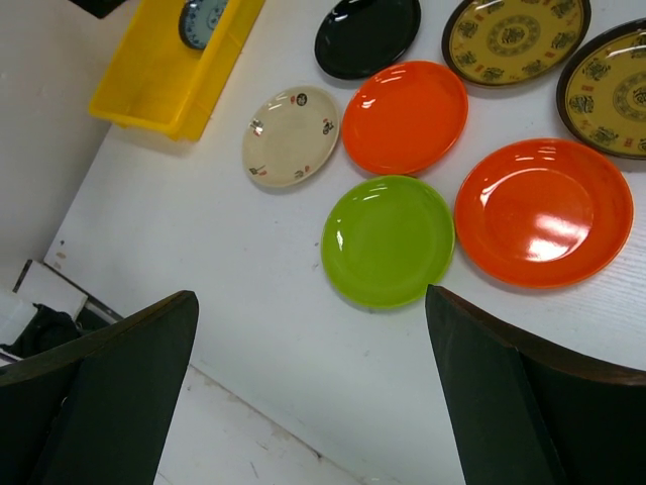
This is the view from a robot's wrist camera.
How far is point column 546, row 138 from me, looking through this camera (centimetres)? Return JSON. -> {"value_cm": 39.0}
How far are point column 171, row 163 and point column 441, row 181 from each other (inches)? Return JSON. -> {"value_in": 17.2}
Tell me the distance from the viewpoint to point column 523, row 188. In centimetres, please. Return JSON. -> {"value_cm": 39.4}
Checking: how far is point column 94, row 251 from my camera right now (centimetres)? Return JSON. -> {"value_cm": 67.1}
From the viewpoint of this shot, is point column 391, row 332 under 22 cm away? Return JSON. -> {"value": false}
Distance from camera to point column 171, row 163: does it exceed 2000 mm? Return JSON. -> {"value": false}
